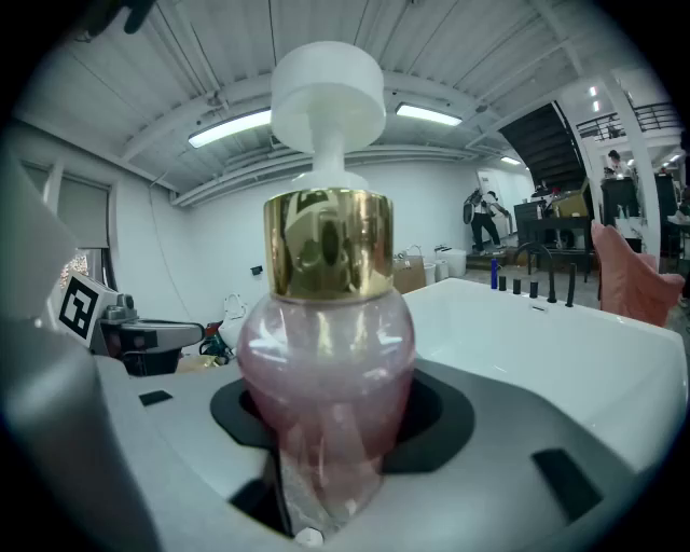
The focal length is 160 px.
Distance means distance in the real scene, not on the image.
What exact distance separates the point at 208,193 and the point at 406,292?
354.3 cm

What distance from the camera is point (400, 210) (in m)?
3.023

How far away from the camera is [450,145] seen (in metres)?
2.631

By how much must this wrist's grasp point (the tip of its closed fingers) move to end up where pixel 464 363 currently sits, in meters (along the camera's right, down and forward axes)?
(0.829, 0.574, 0.788)

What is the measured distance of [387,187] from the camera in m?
2.936

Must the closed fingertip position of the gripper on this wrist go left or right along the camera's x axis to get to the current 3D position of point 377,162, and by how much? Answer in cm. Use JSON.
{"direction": "right", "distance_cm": 65.3}

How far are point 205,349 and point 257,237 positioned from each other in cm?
211.7

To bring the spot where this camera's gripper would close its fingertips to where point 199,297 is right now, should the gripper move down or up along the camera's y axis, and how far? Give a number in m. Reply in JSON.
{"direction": "down", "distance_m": 0.386}

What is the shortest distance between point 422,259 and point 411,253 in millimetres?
663

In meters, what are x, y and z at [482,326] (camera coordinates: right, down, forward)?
(0.887, 0.341, 0.844)

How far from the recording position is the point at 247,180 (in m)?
2.368

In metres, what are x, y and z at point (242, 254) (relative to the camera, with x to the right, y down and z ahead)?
(-1.808, -0.327, 2.552)

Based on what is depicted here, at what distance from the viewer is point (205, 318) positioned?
8.139 feet

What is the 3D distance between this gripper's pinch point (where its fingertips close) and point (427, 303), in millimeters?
1214

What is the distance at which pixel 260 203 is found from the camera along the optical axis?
2537mm

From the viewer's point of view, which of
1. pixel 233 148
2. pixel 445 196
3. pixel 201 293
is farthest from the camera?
pixel 445 196

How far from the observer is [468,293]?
0.949m

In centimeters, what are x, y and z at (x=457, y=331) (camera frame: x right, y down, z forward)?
(85.0, 43.9, 105.3)

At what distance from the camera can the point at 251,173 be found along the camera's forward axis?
2117 millimetres

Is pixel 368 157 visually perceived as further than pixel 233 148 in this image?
Yes

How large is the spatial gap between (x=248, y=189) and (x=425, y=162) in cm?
372.0

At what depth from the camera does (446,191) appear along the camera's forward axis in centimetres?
318.7

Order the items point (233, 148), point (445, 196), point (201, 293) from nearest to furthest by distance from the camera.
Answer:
point (233, 148), point (201, 293), point (445, 196)

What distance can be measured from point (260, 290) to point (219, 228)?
1369 millimetres

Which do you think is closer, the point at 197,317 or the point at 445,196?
the point at 197,317

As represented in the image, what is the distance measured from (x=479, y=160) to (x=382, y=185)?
3.555 metres

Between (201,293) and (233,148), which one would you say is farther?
(201,293)
